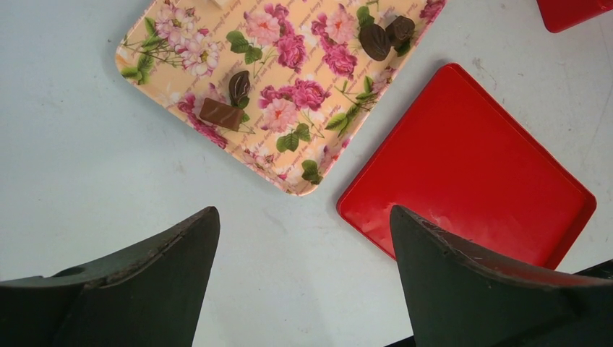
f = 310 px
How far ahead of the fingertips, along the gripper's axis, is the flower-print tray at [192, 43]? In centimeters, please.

Approximately 19.3 centimeters

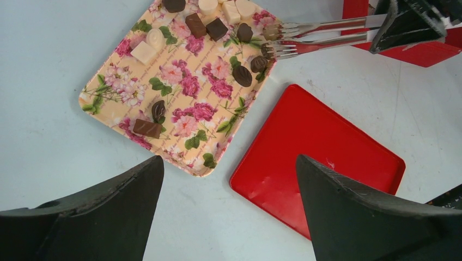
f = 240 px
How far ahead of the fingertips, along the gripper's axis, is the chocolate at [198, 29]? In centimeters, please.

Approximately 27.5 centimeters

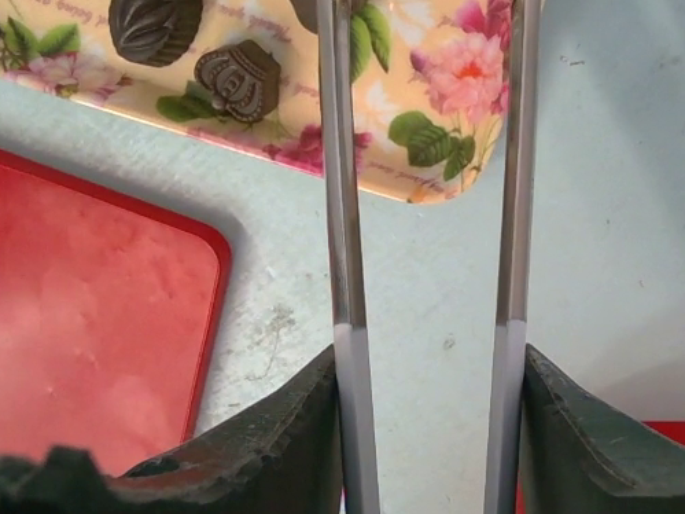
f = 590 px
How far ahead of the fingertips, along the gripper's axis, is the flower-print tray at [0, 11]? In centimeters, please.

Approximately 12.5 centimeters

